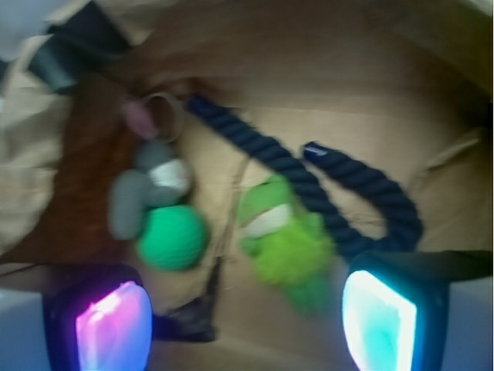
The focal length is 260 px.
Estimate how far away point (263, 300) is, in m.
0.161
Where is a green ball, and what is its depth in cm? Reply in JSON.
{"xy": [172, 243], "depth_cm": 14.4}
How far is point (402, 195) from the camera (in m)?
0.136
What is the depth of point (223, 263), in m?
0.169
